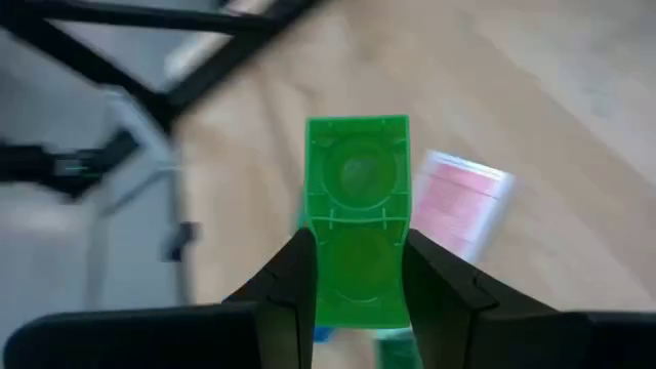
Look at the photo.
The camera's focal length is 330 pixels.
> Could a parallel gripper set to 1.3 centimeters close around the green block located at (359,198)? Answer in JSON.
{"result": false}
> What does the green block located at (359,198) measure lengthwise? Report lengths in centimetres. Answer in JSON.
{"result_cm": 6.2}
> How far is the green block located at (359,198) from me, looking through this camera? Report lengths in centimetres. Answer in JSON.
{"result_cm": 9.9}
